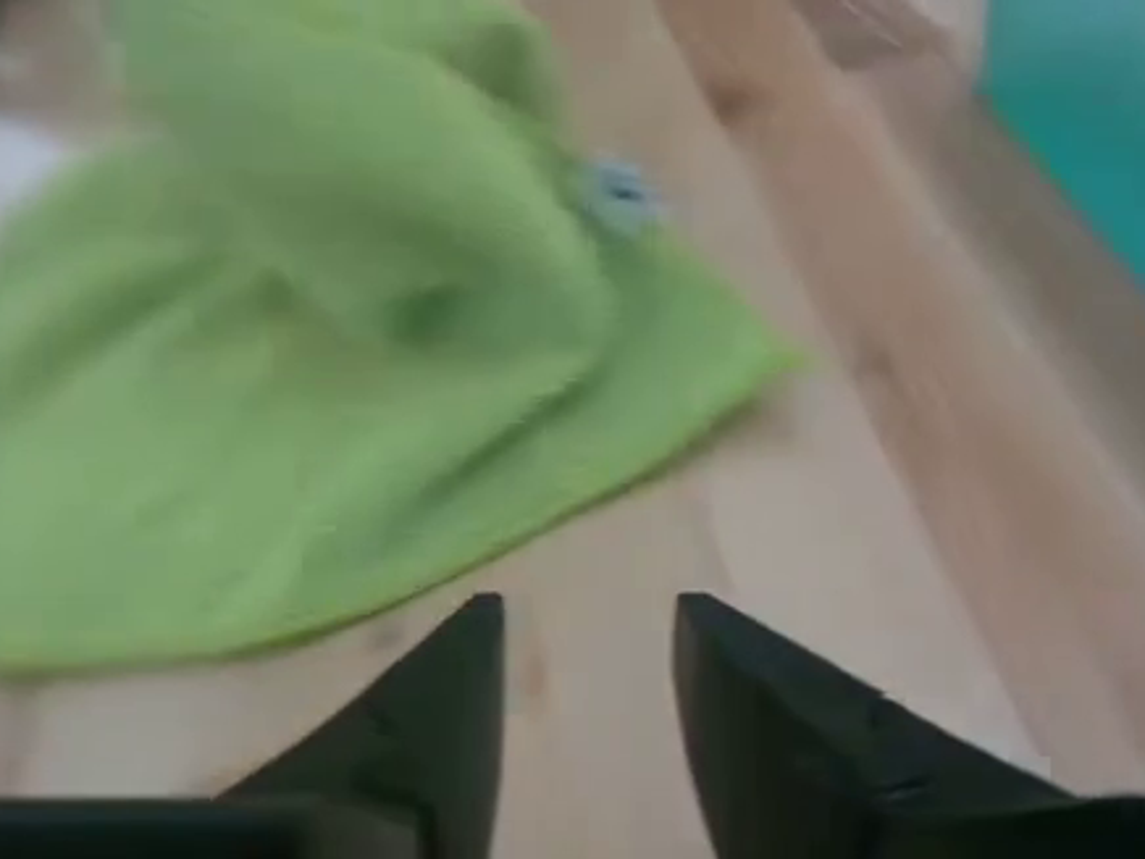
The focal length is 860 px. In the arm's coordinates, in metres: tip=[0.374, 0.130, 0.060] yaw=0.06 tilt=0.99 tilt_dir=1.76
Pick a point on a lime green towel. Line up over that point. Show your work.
Lime green towel: pixel (269, 395)
Going straight down, the gripper lands at: (633, 784)
Gap right in the picture ≈ -0.095 m
Gap up in the picture ≈ 0.116 m
Picture right, in the arm's axes = (cos(yaw), sin(yaw)) = (cos(0.06), sin(0.06)) = (0.998, 0.060)
Picture up, in the arm's axes = (-sin(yaw), cos(yaw)) = (-0.060, 0.998)
Move = gap right * picture right + gap up * picture up = -0.095 * (0.998, 0.060) + 0.116 * (-0.060, 0.998) = (-0.102, 0.110) m
New position = tip + move = (0.374, 0.130) + (-0.102, 0.110) = (0.272, 0.240) m
Distance to move = sqrt((-0.102)^2 + 0.110^2) = 0.150 m
Lined up to begin with (within 0.02 m)? 0.150 >= 0.02, so no
